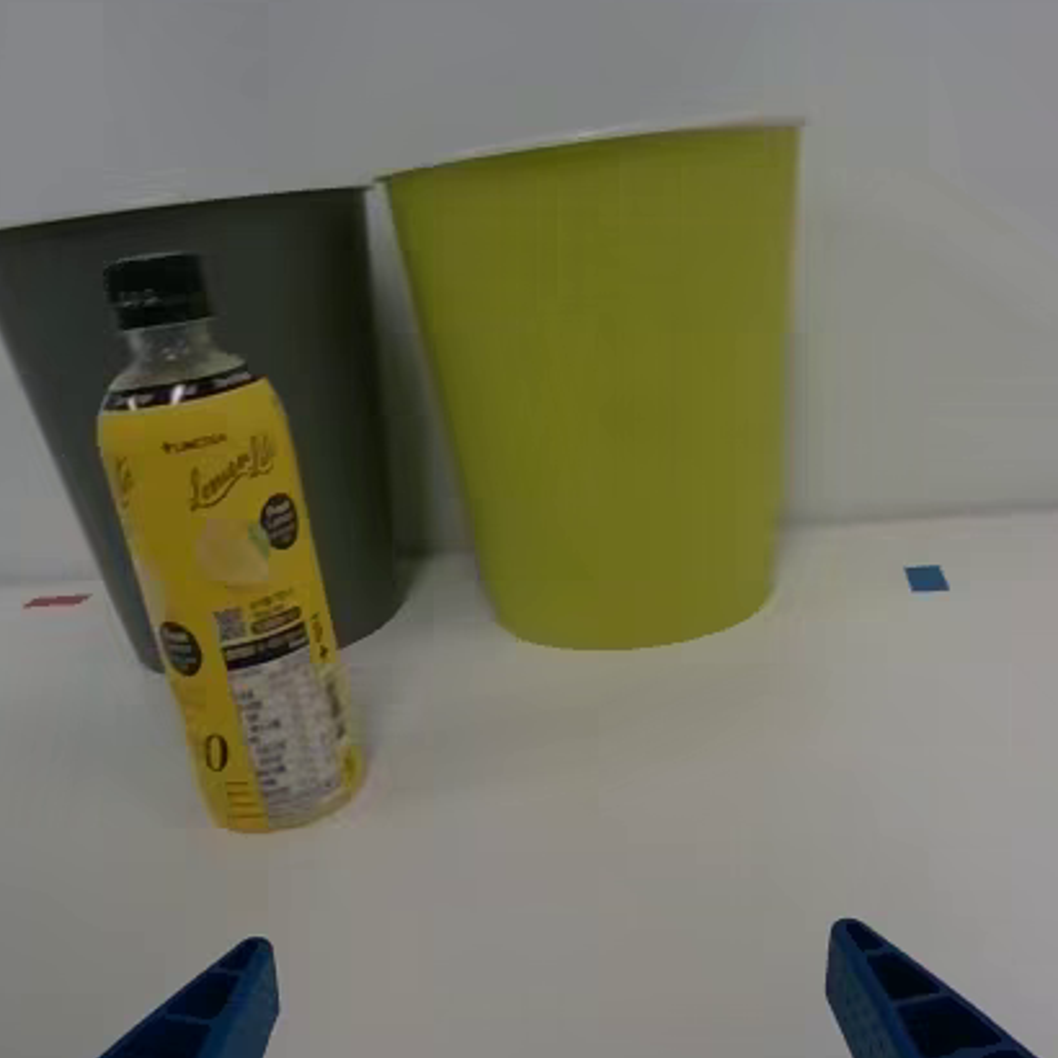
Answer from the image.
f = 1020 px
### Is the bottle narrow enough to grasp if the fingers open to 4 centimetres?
No

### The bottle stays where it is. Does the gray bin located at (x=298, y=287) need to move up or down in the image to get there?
Down

